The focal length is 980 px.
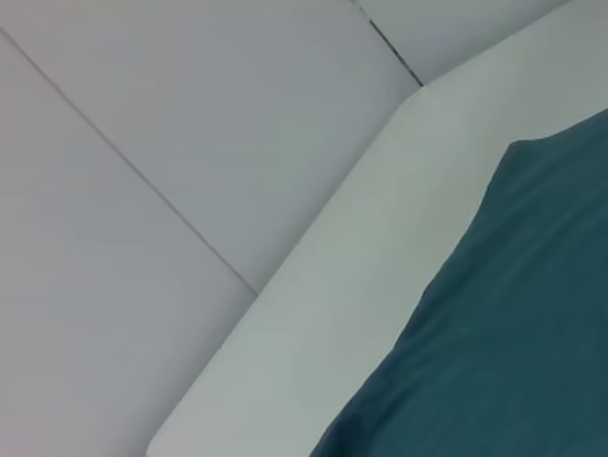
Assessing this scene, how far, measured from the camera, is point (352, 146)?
1.191m

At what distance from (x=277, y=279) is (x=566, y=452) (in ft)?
1.993

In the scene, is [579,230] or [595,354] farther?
[579,230]

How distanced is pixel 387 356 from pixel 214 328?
15.87 inches

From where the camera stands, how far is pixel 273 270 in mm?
1092

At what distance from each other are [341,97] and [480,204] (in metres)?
0.447

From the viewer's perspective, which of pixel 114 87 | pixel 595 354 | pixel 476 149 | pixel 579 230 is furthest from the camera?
pixel 114 87

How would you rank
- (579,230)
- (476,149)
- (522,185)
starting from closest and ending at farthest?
1. (579,230)
2. (522,185)
3. (476,149)

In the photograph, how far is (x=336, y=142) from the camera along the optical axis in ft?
3.868

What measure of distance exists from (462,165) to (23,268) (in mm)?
411

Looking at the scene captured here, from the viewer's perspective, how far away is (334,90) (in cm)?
119.2

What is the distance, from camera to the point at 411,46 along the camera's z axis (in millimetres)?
1224

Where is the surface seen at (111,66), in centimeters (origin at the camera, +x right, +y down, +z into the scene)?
(-19.2, -16.2, 102.7)

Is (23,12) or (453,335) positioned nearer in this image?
(453,335)

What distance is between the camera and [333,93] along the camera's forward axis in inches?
46.82

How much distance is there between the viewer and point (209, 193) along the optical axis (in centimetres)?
106.3

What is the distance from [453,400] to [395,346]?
0.370 feet

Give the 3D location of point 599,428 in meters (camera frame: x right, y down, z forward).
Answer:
(0.136, 0.092, 0.443)

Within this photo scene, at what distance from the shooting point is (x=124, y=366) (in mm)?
969

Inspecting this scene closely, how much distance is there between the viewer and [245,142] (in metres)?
1.102

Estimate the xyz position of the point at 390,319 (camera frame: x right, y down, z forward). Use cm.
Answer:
(6.4, 6.8, 73.5)

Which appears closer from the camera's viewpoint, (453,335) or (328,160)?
(453,335)

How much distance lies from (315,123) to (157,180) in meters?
0.224
